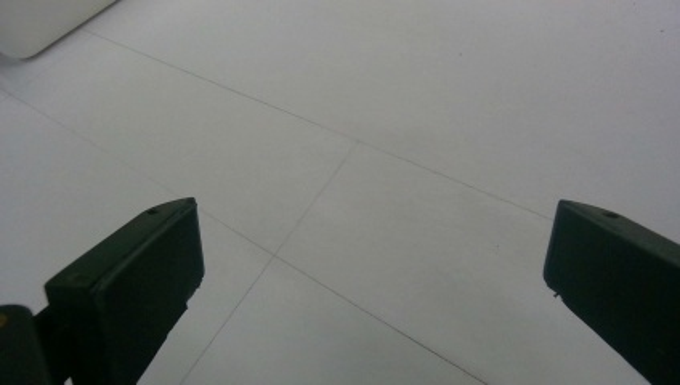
Of the two, the point at (21, 273) and the bin @ (39, 24), the one nearest the camera is the point at (21, 273).
The z-distance from the camera to the point at (520, 235) is 18.7 centimetres.
Of the point at (36, 74) and the point at (528, 259), the one in front from the camera's view is the point at (528, 259).
The point at (528, 259) and the bin @ (39, 24) sit about 44.4 centimetres from each other.
The distance between the lens and the point at (183, 251) is 8.1 centimetres.
